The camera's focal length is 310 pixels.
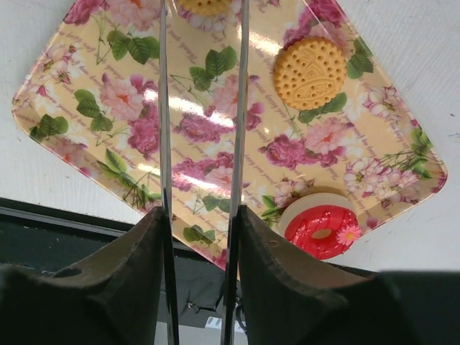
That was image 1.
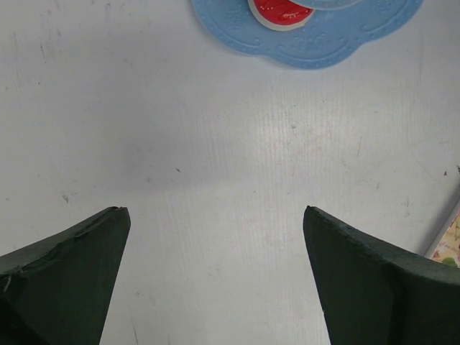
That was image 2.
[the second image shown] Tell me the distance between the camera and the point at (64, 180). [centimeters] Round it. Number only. 35
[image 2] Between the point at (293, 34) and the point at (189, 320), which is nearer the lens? point at (293, 34)
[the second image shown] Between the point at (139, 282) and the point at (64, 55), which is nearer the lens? point at (64, 55)
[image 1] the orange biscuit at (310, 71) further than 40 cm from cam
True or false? false
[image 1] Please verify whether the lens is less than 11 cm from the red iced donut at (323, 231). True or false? false
